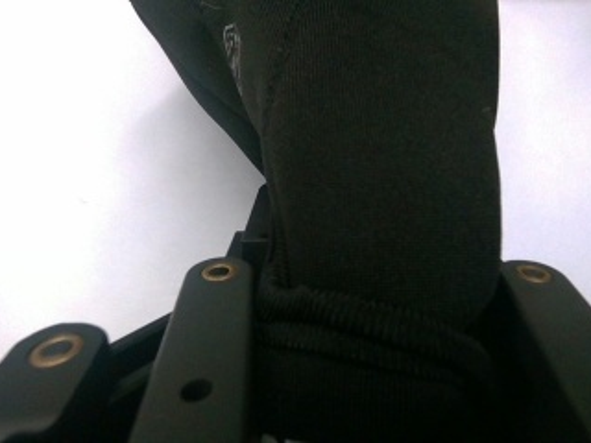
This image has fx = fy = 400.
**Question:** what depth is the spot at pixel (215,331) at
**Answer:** 6.3 cm

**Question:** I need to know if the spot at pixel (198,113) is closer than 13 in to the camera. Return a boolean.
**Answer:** True

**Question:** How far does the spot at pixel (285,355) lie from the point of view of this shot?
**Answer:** 6.7 cm

